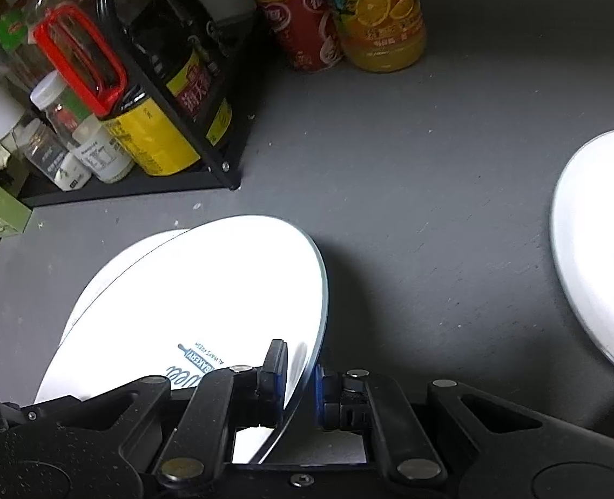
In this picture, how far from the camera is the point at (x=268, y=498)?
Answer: 5.0cm
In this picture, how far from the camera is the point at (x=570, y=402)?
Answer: 16.5cm
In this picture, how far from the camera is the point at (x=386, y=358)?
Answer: 21.4cm
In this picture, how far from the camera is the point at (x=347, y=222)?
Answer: 26.4cm
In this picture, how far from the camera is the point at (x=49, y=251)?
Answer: 37.6cm
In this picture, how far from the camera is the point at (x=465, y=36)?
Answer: 31.6cm
